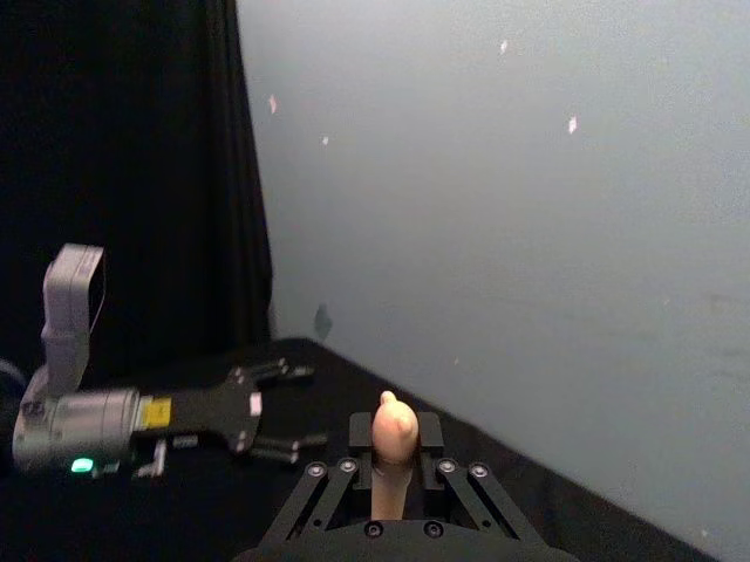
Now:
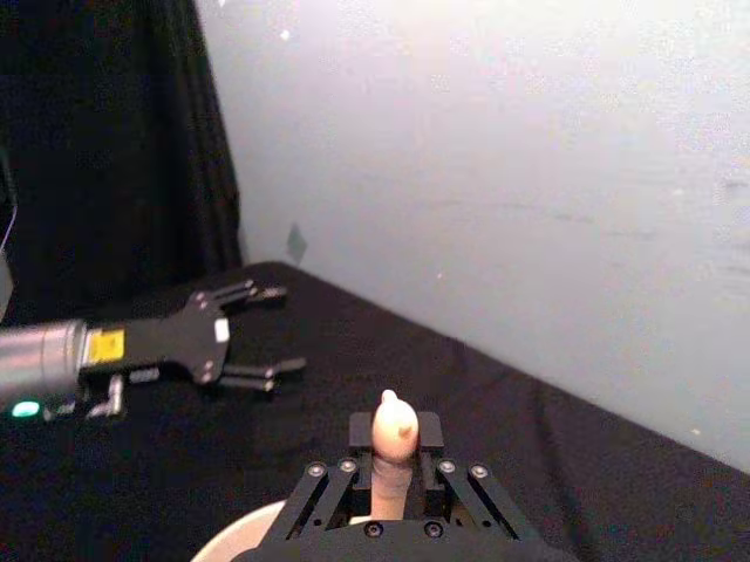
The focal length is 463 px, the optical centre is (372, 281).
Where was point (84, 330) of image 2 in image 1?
[138, 397]
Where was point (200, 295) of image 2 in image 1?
[238, 371]
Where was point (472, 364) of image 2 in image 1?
[484, 450]
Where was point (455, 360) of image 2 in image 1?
[467, 444]
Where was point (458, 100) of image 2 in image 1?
[474, 207]
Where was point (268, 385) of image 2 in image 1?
[294, 458]
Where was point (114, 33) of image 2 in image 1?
[179, 132]
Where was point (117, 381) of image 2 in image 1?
[162, 445]
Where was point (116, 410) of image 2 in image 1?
[159, 471]
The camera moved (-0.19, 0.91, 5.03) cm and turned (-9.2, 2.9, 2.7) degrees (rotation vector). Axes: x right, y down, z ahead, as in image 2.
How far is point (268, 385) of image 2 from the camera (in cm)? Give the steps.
Same point in image 1: (294, 458)
Lens distortion: small
With the camera's turn undone = (294, 458) rotated by (9.2, -2.9, -2.7) degrees = (280, 382)
Shift in x = 280 − 268 = 12 px
Pixels from centre = 280 − 372 = -92 px
Depth = (focal length × move right − pixels from centre × move ahead) / shift = (463 × (-0.19) − (-92) × 5.03) / 12 = (-87.97 − (-462.76)) / 12 = 374.79 / 12 = 31.2 cm
